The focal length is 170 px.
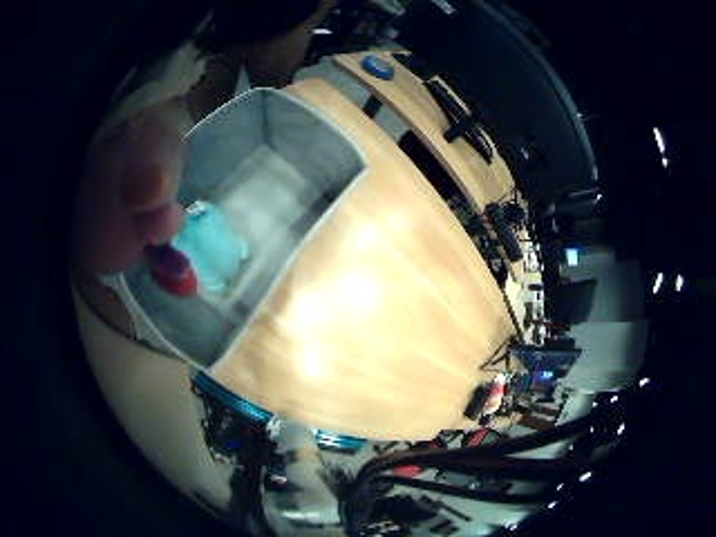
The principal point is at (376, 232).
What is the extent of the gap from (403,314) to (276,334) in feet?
0.959

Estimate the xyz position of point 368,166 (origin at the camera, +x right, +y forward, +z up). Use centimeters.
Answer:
(-0.9, 21.9, 10.4)

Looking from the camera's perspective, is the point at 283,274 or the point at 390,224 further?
the point at 390,224

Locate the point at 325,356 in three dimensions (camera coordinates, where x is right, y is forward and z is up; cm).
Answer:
(-10.2, 29.8, -24.0)

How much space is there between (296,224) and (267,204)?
70 mm

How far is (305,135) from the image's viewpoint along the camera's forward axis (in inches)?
9.07

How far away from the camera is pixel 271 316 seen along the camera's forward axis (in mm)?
267

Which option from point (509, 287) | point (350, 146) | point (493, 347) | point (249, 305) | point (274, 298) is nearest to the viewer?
point (350, 146)

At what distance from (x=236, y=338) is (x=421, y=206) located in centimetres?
49.2

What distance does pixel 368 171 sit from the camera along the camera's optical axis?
0.218 meters

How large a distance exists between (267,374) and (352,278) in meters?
0.276

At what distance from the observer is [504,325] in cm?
74.2

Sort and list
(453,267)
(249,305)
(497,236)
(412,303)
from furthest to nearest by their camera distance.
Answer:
(497,236)
(453,267)
(412,303)
(249,305)

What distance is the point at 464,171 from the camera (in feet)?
1.698

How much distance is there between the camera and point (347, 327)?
0.330m

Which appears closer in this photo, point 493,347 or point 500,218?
point 500,218

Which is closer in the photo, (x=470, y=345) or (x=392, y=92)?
(x=392, y=92)

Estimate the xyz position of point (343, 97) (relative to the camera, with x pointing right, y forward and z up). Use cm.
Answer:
(-9.6, 40.8, 44.7)

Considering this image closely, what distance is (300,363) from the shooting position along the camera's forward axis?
27.3 centimetres

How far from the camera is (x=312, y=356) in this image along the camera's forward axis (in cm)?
28.6

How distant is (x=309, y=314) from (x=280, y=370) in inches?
5.47

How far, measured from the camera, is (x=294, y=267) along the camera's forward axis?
30.1 centimetres

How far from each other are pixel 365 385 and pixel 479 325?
49.3 cm
